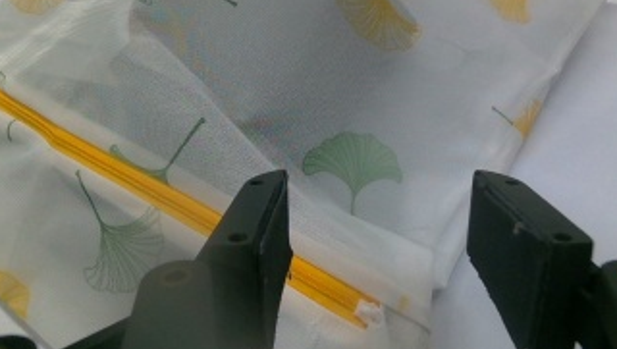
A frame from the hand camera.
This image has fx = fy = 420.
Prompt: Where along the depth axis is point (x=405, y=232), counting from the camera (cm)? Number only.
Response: 20.5

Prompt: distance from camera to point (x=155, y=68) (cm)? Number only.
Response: 20.6

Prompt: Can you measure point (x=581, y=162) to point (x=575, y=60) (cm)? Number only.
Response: 10.4

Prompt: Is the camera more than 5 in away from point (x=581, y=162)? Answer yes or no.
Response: Yes

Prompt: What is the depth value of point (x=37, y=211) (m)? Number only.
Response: 0.215

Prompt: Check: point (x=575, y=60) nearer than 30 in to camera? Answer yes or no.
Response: Yes

